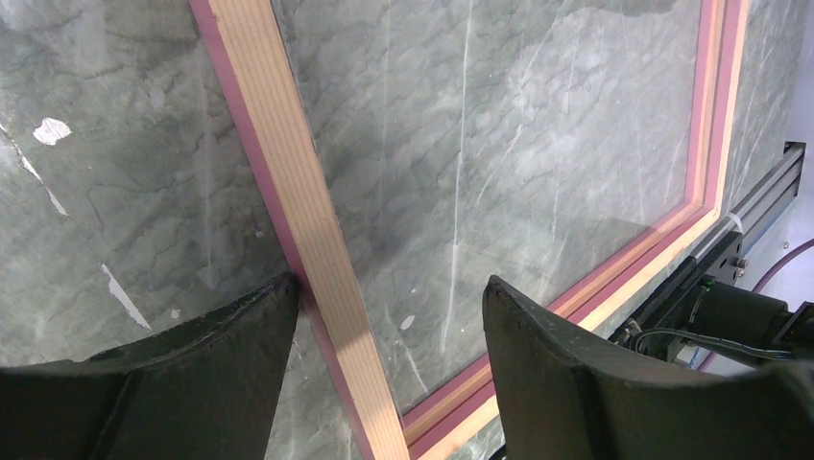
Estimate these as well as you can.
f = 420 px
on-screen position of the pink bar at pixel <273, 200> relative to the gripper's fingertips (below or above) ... above
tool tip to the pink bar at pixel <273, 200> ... 1.9 inches
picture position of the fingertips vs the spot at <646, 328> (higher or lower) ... higher
